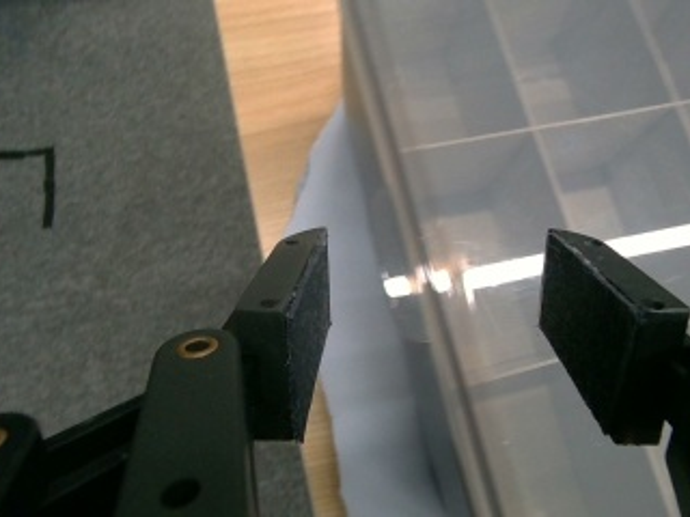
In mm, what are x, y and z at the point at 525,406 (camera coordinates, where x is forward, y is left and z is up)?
(192, -76, -63)

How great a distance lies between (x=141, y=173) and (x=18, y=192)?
0.740 ft

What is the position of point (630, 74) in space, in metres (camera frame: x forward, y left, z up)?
(0.209, -0.136, 0.088)

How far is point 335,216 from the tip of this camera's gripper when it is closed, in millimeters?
109

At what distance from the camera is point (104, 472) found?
66 mm

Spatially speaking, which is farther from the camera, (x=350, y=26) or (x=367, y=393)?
(x=367, y=393)

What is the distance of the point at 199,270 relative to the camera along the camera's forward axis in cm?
89.4

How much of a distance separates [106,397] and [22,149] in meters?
0.516

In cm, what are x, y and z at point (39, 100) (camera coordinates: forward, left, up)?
(99.5, 60.7, 31.8)

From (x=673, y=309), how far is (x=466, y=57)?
183 millimetres

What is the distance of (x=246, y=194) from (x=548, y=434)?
2.695ft

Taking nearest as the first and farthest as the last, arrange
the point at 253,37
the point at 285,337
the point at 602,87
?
the point at 285,337 → the point at 602,87 → the point at 253,37

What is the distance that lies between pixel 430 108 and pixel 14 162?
1.011 m

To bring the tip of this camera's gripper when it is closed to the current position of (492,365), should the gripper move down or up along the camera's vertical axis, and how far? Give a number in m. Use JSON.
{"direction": "down", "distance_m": 0.044}

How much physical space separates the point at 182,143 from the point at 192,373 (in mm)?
978

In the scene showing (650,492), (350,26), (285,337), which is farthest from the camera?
(650,492)

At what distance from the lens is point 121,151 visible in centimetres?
95.8

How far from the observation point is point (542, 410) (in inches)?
7.52

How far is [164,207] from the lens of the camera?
3.041 feet

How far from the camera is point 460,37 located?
21.8 centimetres

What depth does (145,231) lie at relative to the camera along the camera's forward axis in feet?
2.997

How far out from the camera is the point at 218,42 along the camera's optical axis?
3.371ft

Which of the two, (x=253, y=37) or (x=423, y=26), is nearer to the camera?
(x=423, y=26)

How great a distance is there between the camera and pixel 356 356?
20.2 centimetres

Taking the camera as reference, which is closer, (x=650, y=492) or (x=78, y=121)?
(x=650, y=492)

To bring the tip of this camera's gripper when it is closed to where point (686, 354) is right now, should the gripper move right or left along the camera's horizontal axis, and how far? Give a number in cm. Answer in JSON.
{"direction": "right", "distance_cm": 3.2}

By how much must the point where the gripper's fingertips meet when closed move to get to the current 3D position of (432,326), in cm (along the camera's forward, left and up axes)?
(0.4, -0.1, -1.5)
